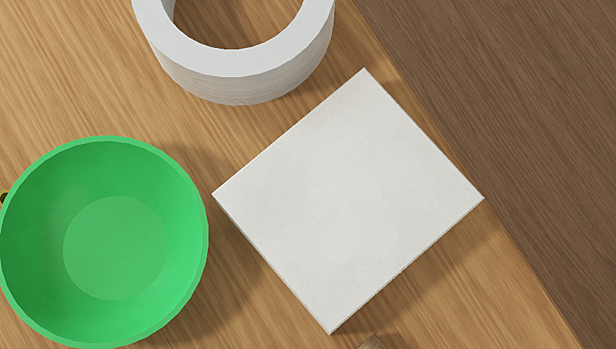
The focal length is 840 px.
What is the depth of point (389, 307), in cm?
43.8
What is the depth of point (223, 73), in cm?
41.5
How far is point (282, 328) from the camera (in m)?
0.436
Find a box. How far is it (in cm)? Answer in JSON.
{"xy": [346, 199], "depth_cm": 41.6}
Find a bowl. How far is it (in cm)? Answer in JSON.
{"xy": [102, 242], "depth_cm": 44.2}
